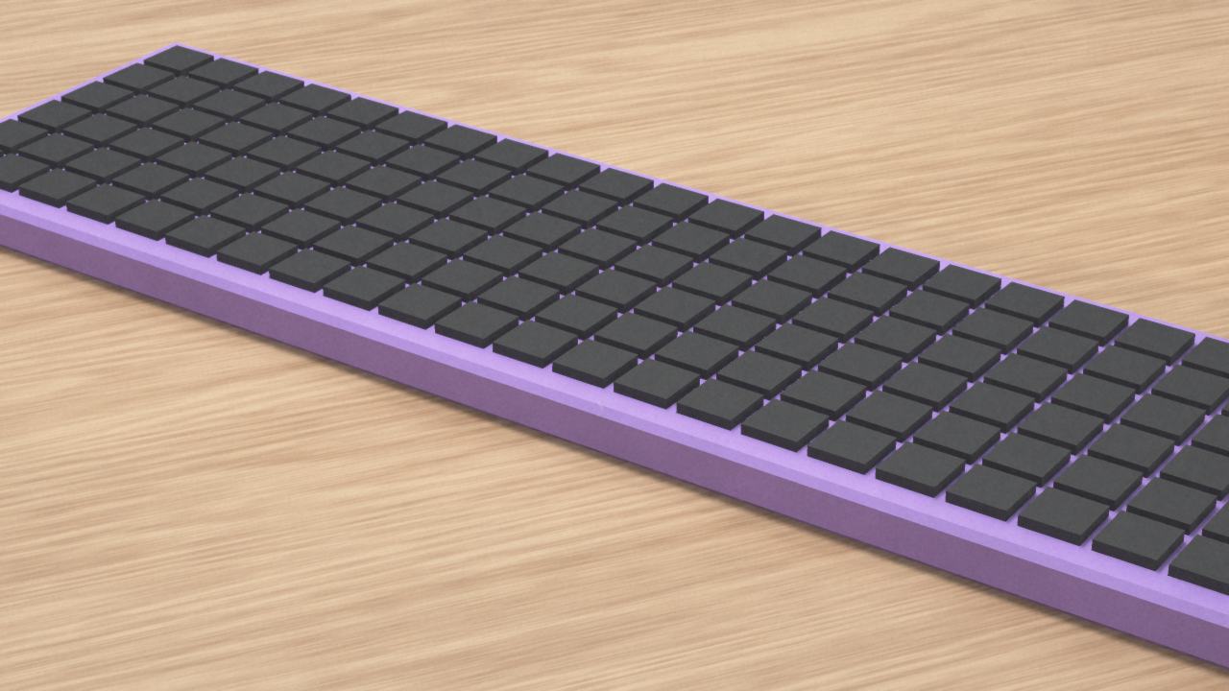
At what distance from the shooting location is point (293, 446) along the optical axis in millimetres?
700

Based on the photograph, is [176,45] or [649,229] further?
[176,45]

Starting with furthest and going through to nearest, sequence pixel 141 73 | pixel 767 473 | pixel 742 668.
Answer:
pixel 141 73 > pixel 767 473 > pixel 742 668

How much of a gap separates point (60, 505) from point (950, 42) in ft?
1.338

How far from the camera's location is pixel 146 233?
776 mm

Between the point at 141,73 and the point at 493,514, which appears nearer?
the point at 493,514

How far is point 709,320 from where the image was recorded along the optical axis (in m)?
0.729

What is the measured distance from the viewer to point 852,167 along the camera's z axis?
0.861 meters

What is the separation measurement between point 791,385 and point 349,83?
275mm

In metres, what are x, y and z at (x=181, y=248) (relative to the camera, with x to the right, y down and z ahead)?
(-0.121, -0.027, 0.770)

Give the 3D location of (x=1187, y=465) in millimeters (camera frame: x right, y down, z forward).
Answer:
(139, 29, 663)

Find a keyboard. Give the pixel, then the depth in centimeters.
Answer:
(660, 328), 72.4 centimeters

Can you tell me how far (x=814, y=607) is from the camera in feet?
2.087

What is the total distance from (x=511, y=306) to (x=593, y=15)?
0.872 feet

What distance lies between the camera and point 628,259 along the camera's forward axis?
761 mm

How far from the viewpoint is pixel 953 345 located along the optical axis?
718mm

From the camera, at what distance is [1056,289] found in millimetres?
786

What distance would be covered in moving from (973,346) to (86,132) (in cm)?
28.8
